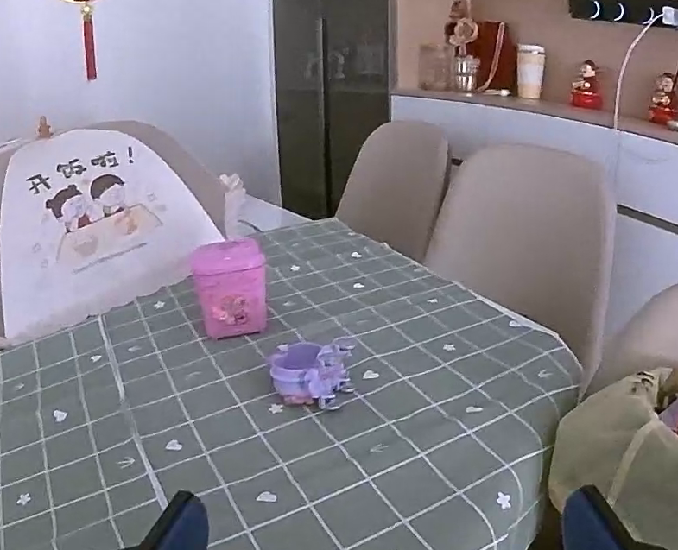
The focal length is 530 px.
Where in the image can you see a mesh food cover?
[86, 227]

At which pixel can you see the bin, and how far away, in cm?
[605,452], 35.8 cm

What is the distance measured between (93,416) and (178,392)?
90mm

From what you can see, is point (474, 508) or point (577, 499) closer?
point (577, 499)

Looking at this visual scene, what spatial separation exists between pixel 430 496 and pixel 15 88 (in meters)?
2.197

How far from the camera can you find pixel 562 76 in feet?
4.778

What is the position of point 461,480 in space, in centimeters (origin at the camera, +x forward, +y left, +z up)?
(37.6, -9.3, -15.5)

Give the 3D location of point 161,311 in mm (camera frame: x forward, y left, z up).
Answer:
(666, 232, -41)

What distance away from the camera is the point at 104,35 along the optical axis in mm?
1909

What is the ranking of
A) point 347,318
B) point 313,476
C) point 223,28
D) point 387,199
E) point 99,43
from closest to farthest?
1. point 313,476
2. point 347,318
3. point 387,199
4. point 99,43
5. point 223,28

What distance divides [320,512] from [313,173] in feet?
6.549

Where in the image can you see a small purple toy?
(311,374)

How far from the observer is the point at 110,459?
410 millimetres

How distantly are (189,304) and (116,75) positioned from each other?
1.763 metres

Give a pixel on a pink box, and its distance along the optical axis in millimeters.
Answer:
(229, 289), 562 millimeters

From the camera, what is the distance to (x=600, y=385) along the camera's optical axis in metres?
0.504

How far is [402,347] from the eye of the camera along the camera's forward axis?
558 mm

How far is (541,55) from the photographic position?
146.3 centimetres

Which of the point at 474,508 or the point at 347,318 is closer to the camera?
the point at 474,508

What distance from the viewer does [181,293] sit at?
71.4 centimetres

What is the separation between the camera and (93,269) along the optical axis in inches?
27.24
